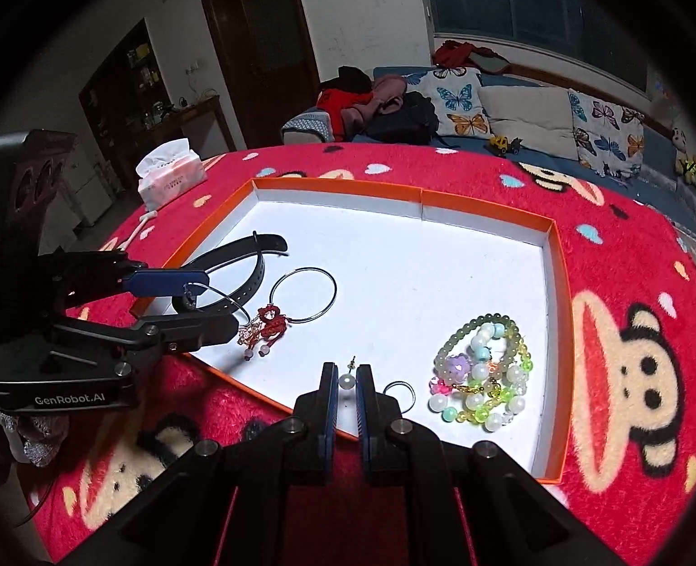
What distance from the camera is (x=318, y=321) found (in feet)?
0.597

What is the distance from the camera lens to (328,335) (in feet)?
0.570

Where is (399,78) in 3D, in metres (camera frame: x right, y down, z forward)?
(0.291, -1.152, 1.234)

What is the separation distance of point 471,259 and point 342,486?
0.177 m

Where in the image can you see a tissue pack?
(171,174)

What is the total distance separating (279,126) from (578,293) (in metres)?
2.501

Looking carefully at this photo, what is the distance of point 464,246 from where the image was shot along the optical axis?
8.22 inches

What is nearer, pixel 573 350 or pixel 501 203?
pixel 573 350

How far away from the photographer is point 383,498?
0.351 ft

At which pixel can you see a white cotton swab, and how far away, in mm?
(140, 226), 354 mm

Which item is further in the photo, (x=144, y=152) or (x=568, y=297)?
(x=144, y=152)

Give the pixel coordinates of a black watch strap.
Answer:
(239, 256)

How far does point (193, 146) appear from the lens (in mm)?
2403

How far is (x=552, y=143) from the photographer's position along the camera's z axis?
1.075 meters

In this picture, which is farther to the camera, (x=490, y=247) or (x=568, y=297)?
(x=490, y=247)

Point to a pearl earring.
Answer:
(346, 381)

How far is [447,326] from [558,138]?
1.653 metres

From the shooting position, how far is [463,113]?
1.230 meters

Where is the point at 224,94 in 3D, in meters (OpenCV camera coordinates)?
(-1.087, -1.701, 1.889)

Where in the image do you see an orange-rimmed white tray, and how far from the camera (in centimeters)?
(561, 274), 14.9 centimeters

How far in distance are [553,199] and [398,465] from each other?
0.320m

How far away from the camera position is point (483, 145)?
115.7cm

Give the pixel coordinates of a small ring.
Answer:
[400, 389]
